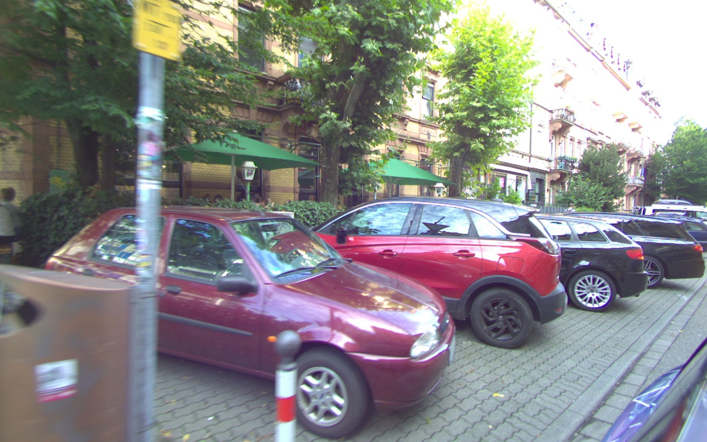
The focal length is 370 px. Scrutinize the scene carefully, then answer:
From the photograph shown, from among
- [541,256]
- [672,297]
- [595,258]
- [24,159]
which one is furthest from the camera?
[24,159]

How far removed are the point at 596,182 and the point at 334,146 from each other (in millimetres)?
24680

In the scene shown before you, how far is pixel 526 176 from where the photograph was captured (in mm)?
26132

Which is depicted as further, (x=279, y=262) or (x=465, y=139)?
(x=465, y=139)

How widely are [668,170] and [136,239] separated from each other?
63.3 m

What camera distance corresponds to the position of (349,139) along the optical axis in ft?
33.4

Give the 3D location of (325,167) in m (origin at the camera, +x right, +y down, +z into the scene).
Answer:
(-0.81, -1.49, 10.58)

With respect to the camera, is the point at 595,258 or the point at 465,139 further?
the point at 465,139

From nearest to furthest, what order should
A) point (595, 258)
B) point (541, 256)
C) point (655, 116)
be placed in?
point (541, 256) → point (595, 258) → point (655, 116)

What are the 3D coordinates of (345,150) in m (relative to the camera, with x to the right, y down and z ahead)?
(-0.24, -1.96, 10.70)

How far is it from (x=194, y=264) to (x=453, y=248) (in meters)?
2.73

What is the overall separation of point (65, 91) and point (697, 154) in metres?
60.1

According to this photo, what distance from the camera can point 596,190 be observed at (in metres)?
27.5

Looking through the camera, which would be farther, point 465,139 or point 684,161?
point 684,161

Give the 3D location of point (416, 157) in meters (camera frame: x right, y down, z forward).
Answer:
(2.99, -2.92, 17.78)

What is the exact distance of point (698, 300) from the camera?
6776 mm

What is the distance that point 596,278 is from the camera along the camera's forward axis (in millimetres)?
5811

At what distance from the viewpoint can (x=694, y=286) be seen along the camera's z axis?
8090 millimetres

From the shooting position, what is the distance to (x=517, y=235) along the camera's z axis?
413 cm

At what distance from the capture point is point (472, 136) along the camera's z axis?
13262mm

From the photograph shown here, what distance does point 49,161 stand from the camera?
28.1ft

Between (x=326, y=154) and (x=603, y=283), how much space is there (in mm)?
7114

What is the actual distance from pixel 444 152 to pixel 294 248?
39.3 ft
